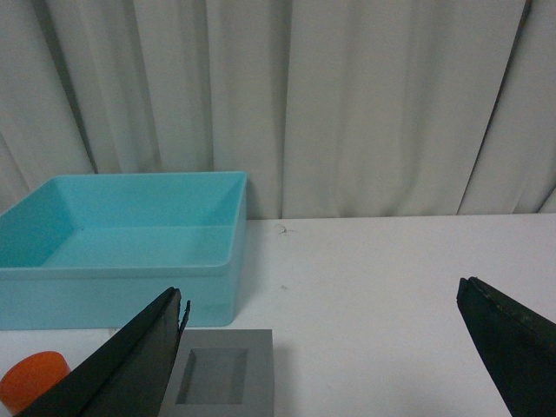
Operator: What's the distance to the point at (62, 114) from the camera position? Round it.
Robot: Roughly 20 inches.
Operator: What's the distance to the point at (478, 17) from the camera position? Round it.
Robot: Roughly 17 inches.
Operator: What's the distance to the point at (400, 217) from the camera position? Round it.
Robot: Roughly 24 inches.
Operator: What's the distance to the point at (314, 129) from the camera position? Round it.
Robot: Roughly 21 inches.
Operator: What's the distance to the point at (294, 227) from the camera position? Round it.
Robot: Roughly 24 inches.
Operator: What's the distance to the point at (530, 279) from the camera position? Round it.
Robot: Roughly 19 inches.
